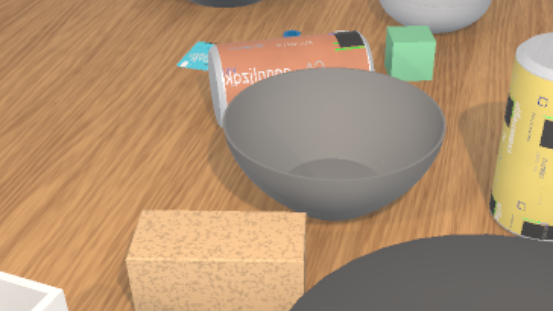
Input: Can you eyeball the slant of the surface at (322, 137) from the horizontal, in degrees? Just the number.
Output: 47
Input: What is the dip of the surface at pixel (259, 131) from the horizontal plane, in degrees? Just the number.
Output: 57
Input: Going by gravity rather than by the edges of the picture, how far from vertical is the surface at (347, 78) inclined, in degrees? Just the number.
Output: 12
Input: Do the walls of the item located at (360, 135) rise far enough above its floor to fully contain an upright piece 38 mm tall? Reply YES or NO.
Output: YES
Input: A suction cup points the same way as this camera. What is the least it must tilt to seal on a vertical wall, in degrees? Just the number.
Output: 33
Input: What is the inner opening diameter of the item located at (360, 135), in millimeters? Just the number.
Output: 145
